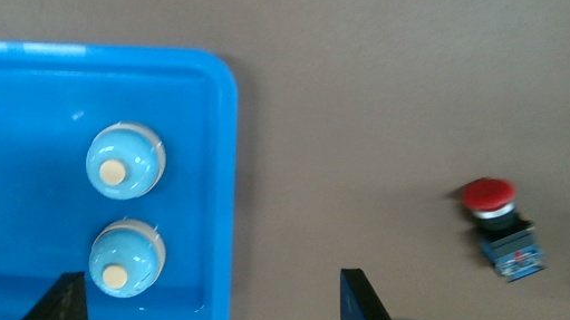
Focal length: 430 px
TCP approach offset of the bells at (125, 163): 17.5 cm
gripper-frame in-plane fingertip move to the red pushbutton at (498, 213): Right by 21.3 cm, then down by 3.2 cm
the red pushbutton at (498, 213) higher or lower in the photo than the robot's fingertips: Higher
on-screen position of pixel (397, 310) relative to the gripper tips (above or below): Below
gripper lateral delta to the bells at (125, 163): Left by 7.8 cm
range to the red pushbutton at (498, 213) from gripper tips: 27.2 cm
